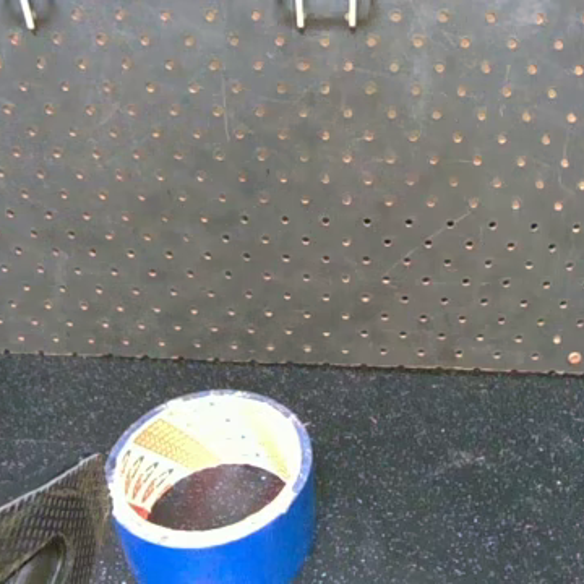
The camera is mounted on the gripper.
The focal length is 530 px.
the blue tape roll at 213,487 forward separation from fingertips along the gripper's axis	122 millimeters
side shift to align with the blue tape roll at 213,487	75 millimeters to the left
TCP vertical move in camera frame for the blue tape roll at 213,487	down
